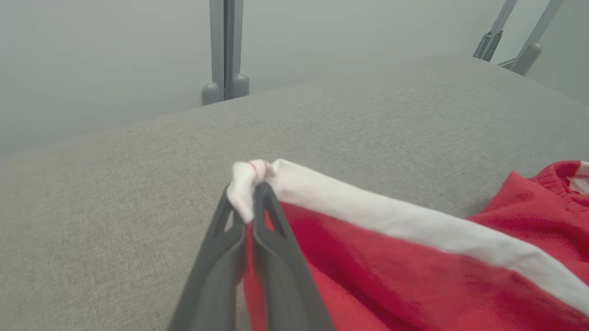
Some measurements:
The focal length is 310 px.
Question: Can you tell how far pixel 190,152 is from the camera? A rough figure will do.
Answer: 0.28 meters from the camera.

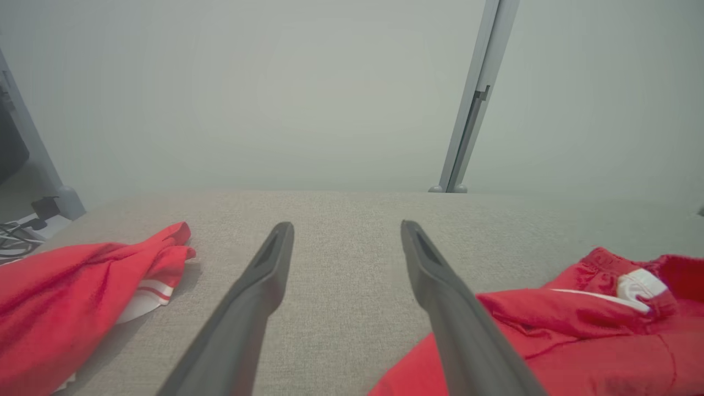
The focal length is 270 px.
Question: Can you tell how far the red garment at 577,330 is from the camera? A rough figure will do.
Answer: 0.20 meters from the camera.

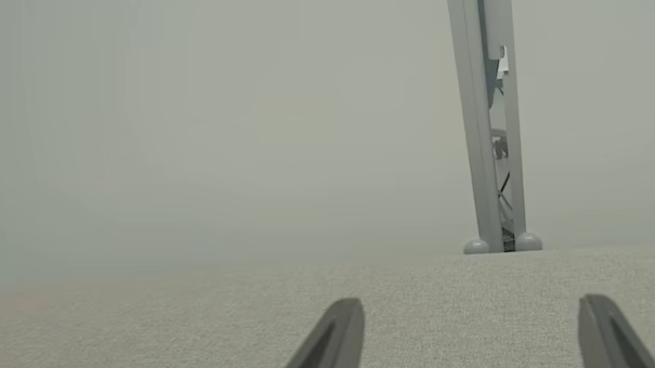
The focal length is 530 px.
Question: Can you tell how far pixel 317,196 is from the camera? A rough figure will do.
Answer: 0.81 meters from the camera.

